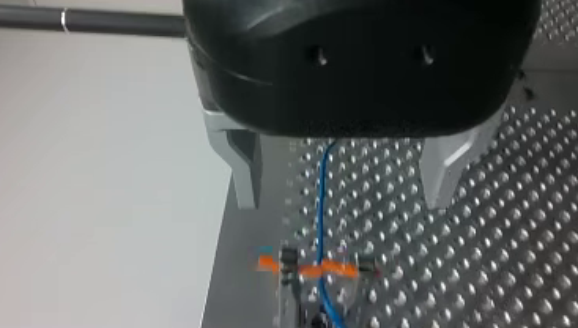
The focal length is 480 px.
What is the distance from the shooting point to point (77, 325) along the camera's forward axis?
0.327m

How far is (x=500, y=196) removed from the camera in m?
0.392

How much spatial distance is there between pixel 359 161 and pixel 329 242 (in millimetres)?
91

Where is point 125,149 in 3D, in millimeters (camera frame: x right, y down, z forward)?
(-150, -14, 447)

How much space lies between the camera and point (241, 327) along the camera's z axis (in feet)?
1.030

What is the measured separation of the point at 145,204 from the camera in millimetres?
398

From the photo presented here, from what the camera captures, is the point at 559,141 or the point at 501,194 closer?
the point at 501,194

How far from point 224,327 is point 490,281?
0.189 metres

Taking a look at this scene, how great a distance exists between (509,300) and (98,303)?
0.937 ft

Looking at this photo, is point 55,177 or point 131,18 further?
point 131,18

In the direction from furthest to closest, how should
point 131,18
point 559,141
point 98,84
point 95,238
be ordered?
point 131,18
point 98,84
point 559,141
point 95,238

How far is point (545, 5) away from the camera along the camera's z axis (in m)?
0.611

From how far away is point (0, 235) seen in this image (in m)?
0.381

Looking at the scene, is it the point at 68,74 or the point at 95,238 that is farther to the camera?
the point at 68,74

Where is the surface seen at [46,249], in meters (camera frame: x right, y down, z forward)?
(-0.183, 0.065, 0.371)

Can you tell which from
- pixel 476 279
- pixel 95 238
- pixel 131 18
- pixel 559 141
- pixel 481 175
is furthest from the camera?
pixel 131 18

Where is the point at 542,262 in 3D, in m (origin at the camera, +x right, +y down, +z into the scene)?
(0.188, 0.073, 0.347)

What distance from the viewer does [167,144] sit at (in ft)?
1.474

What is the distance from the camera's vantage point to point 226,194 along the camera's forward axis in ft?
1.317

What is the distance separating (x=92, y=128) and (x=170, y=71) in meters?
0.111

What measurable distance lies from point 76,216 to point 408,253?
26.3cm

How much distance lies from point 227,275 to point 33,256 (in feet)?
0.492

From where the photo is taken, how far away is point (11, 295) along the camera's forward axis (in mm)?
344
